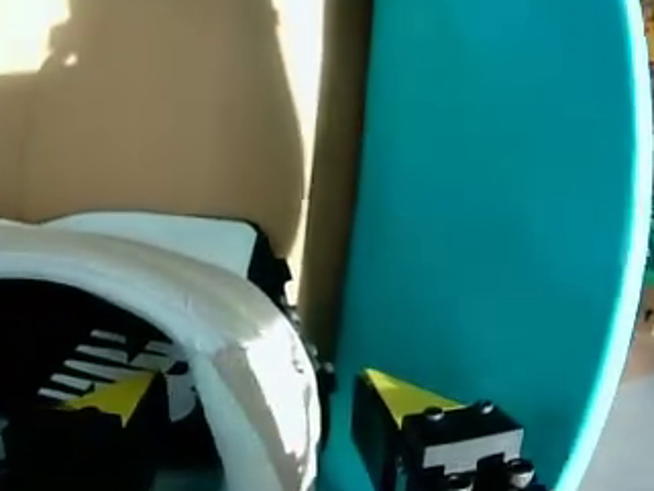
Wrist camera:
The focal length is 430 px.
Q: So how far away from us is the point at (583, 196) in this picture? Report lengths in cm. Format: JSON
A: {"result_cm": 8.0}
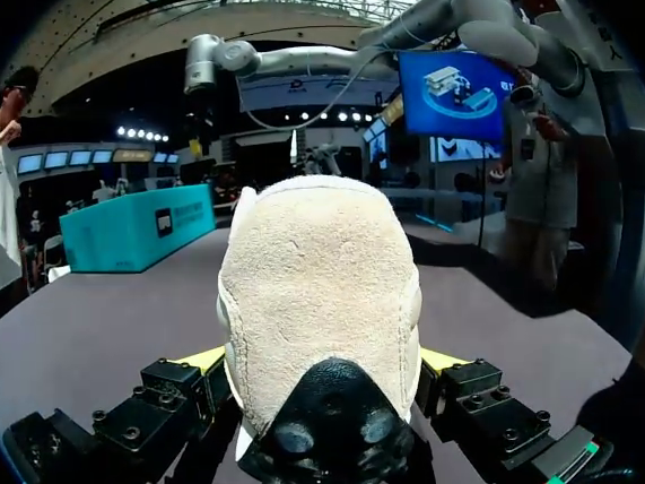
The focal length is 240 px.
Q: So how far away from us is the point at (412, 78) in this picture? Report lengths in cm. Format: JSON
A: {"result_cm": 124.0}
